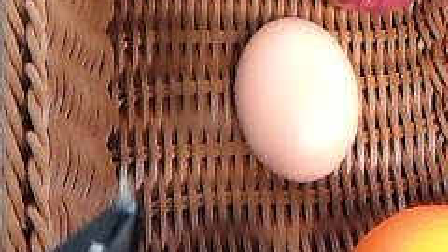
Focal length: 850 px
> the egg how wide
Reply in plain English.
I'd put it at 1.7 in.
> Report the depth value at the egg. Reply in plain English.
Roughly 11.7 in from the viewpoint.
> Depth of the basket from the viewer? Reply in plain English.
12.3 in or so.
